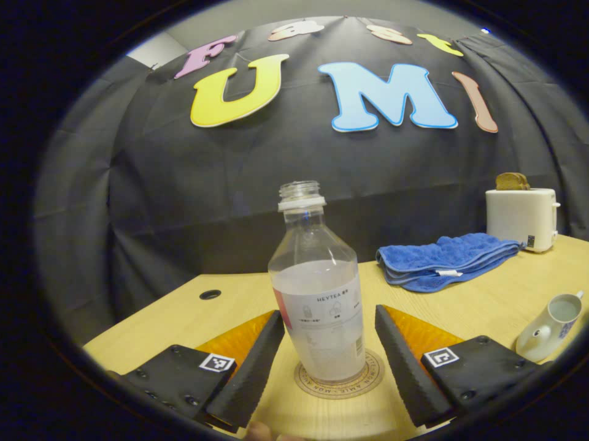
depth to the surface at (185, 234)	50.5cm
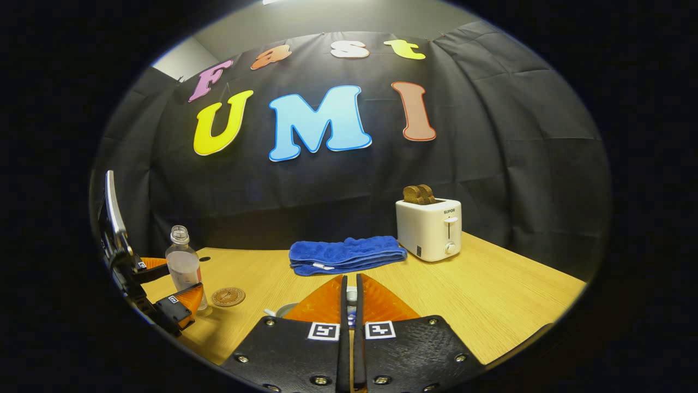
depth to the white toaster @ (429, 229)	39.6cm
